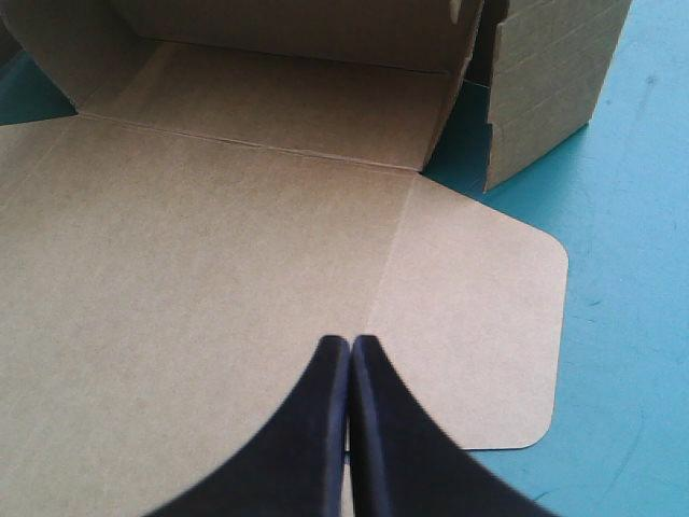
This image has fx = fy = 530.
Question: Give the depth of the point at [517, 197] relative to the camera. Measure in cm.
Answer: 33 cm

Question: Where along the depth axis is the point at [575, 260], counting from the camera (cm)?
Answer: 30 cm

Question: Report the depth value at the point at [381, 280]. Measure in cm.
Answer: 31 cm

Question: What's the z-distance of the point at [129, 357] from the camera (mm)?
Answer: 296 mm

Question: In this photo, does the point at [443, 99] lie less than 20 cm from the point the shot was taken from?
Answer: no

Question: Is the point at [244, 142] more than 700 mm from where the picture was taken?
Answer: no

